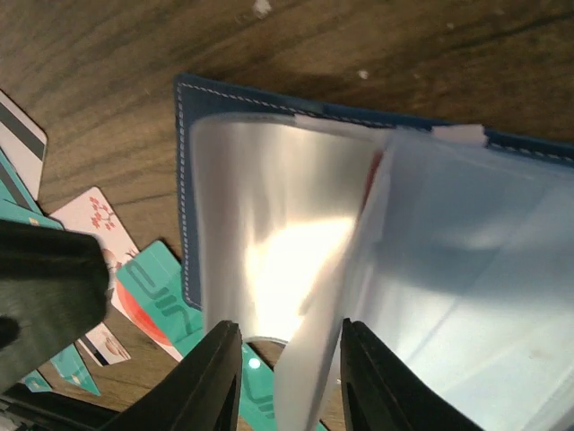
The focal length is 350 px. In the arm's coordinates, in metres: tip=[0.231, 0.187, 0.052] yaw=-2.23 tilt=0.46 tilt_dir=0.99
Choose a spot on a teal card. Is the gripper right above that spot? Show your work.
Teal card: pixel (150, 276)
Going straight down, the gripper lands at: (329, 282)
Gap right in the picture: about -0.100 m
Gap up in the picture: about -0.036 m
Picture right, in the arm's axes = (cos(yaw), sin(yaw)) = (cos(-2.23), sin(-2.23)) = (-0.612, -0.790)
Picture up, in the arm's axes = (-sin(yaw), cos(yaw)) = (0.790, -0.612)
Move = gap right * picture right + gap up * picture up = -0.100 * (-0.612, -0.790) + (-0.036) * (0.790, -0.612) = (0.033, 0.101) m
Goal = tip + move = (0.231, 0.187) + (0.033, 0.101) = (0.264, 0.288) m
Distance to move = sqrt(0.033^2 + 0.101^2) = 0.106 m
Lined up (within 0.02 m)? 0.106 >= 0.02, so no
